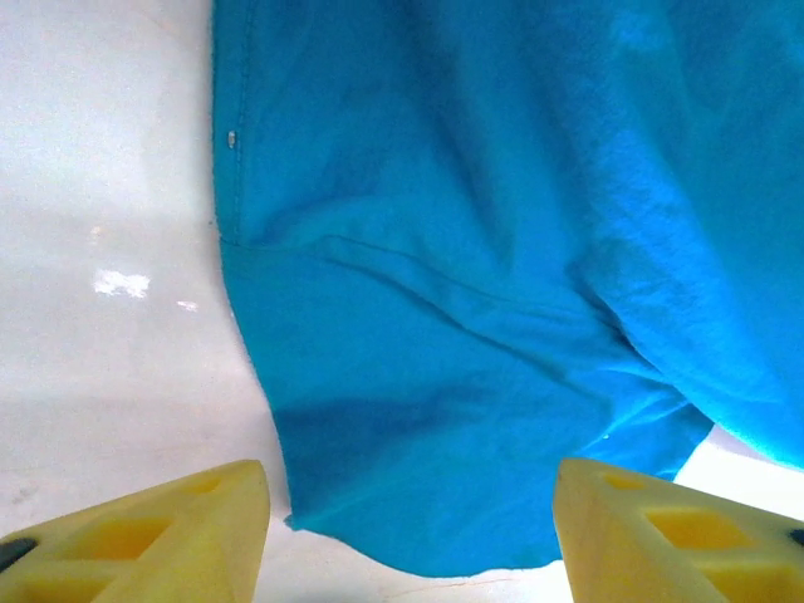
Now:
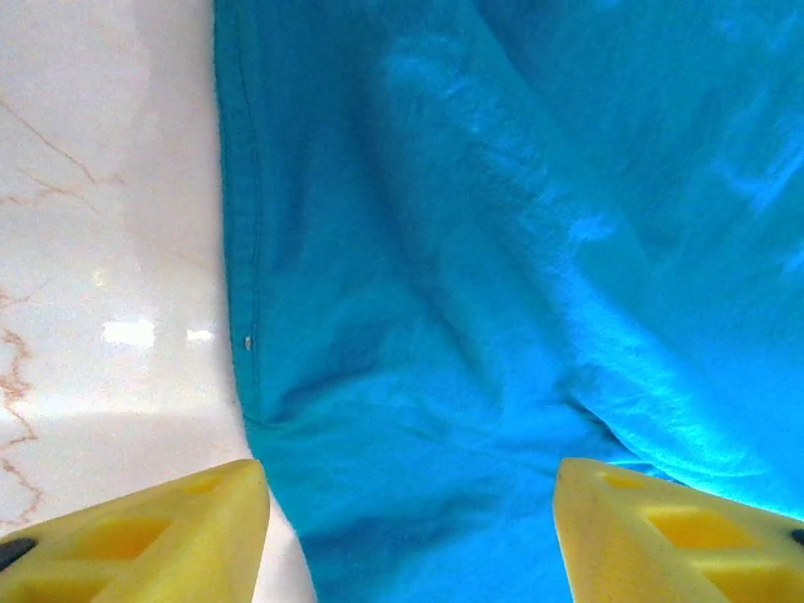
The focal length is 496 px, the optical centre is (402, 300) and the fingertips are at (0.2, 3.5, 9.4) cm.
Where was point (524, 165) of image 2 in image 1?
out of view
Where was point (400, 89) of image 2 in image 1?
out of view
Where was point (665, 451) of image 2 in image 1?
[679, 355]
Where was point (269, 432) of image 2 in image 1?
[247, 260]
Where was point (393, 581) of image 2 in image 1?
[372, 466]
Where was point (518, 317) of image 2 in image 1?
[537, 159]
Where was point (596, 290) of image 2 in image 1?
[631, 113]
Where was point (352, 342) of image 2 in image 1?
[350, 162]
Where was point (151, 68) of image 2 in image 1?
out of view
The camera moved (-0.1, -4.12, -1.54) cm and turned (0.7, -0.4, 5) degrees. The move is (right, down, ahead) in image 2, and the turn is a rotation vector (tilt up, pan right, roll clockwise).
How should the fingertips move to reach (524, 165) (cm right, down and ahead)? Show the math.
Match in image 1: out of view, so can't triangulate
Estimated depth ≈ 10.7 cm
Right of the camera = (x − centre x) × depth ÷ focal length = (524 − 402) × 10.7 ÷ 496 = 2.6 cm
Down from the camera = (y − centre y) × depth ÷ focal length = (165 − 300) × 10.7 ÷ 496 = -2.9 cm
Offset = (right, down, depth) − fingertips = (2.6, -2.9, 10.7) − (0.2, 3.5, 9.4) = (2.4, -6.4, 1.3) cm
Would the fingertips close on that exact spot? no
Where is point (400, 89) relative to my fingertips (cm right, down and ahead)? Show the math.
Match in image 1: out of view, so can't triangulate
Estimated depth ≈ 10.0 cm
Right of the camera = (x − centre x) × depth ÷ focal length = (400 − 402) × 10.0 ÷ 496 = 0.0 cm
Down from the camera = (y − centre y) × depth ÷ focal length = (89 − 300) × 10.0 ÷ 496 = -4.3 cm
Offset = (right, down, depth) − fingertips = (0.0, -4.3, 10.0) − (0.2, 3.5, 9.4) = (-0.2, -7.8, 0.6) cm
Would the fingertips close on that exact spot? no
